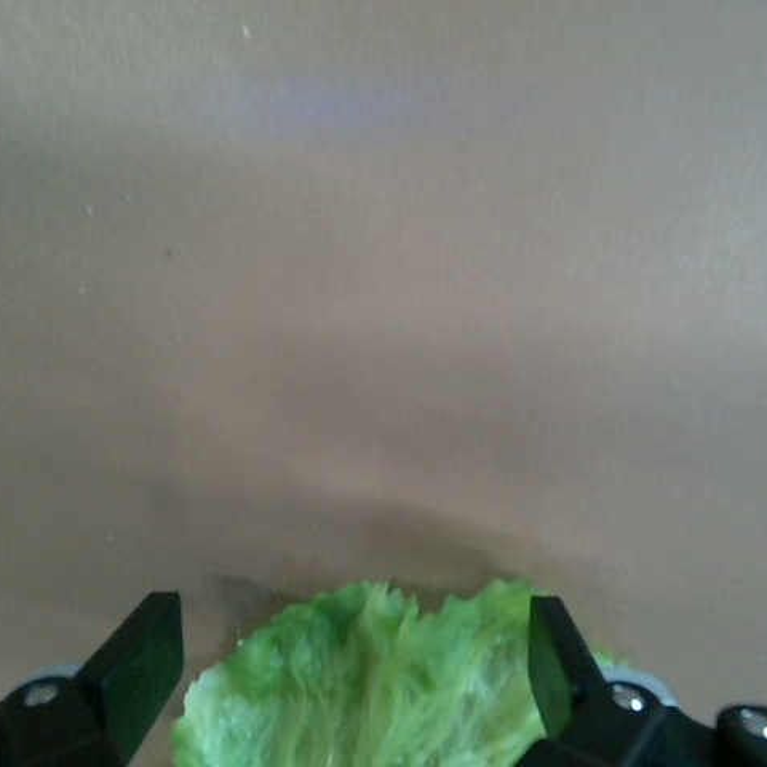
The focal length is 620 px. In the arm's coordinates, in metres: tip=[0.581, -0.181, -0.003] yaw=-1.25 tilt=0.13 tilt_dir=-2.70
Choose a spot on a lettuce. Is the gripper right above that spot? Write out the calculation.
Lettuce: pixel (353, 679)
Going straight down, the gripper lands at: (361, 611)
Error right in the image ≈ -0.002 m
Error up in the image ≈ -0.018 m
Image right, in the arm's axes = (cos(yaw), sin(yaw)) = (cos(-1.25), sin(-1.25)) = (0.315, -0.949)
Image up, in the arm's axes = (-sin(yaw), cos(yaw)) = (0.949, 0.315)
Move = error right · image right + error up · image up = -0.002 · (0.315, -0.949) + (-0.018) · (0.949, 0.315) = (-0.018, -0.004) m
Target = tip + move = (0.581, -0.181) + (-0.018, -0.004) = (0.563, -0.185) m
Distance to move = √((-0.018)² + (-0.004)²) = 0.018 m
Lined up (within 0.02 m)? 0.018 < 0.02, so yes
